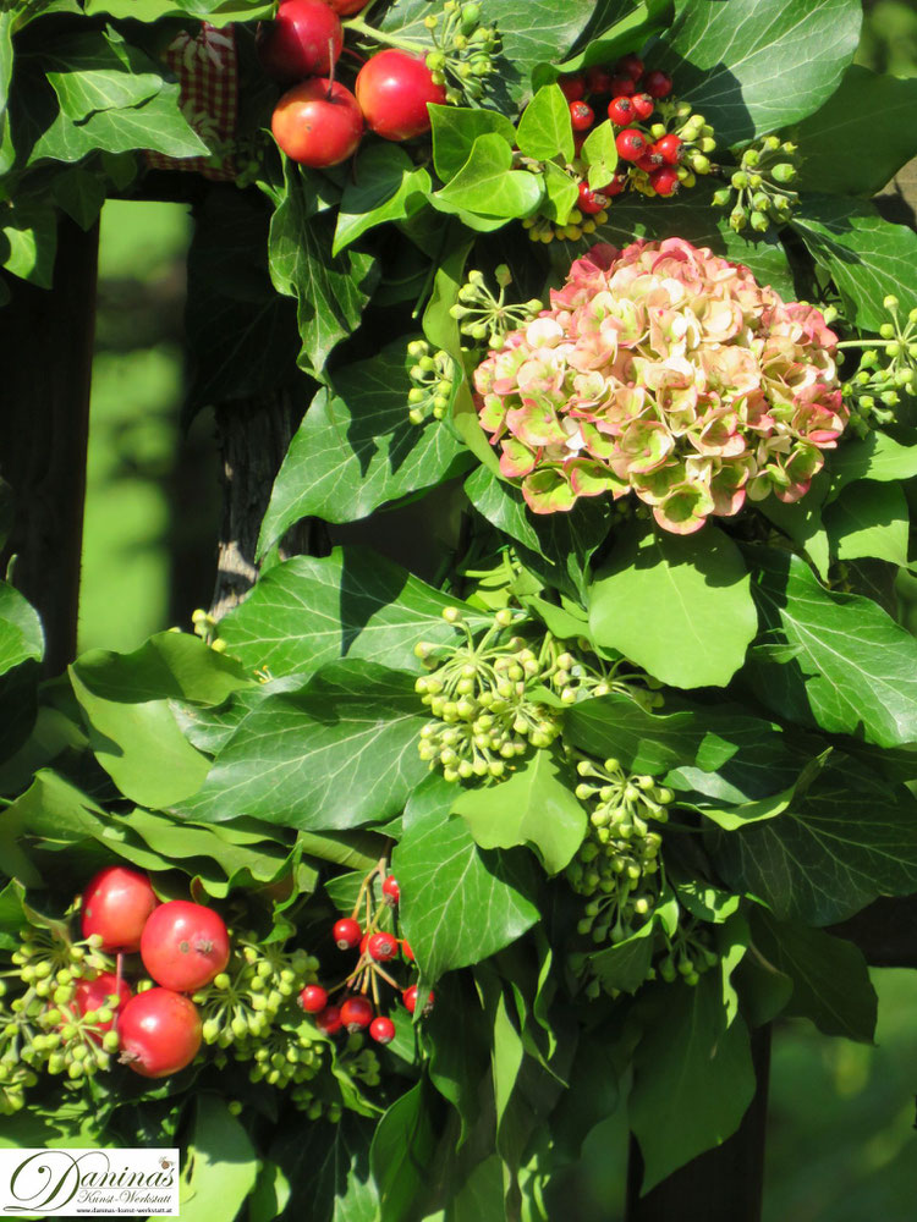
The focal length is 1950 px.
- Tell me the distance from the viewpoint to the cluster of red berries at (x=366, y=968).
[A] 65.0 centimetres
[B] 30.9 centimetres
- A
- How far off is the ivy leaf at (x=338, y=614) from whoever took this picture?
[A] 66.3 centimetres
[B] 17.1 centimetres
[C] 26.8 centimetres
[D] 42.2 centimetres
- A
- Distance of the surface at (x=406, y=358) from the lens?
[A] 40.2 centimetres
[B] 64.9 centimetres
- B
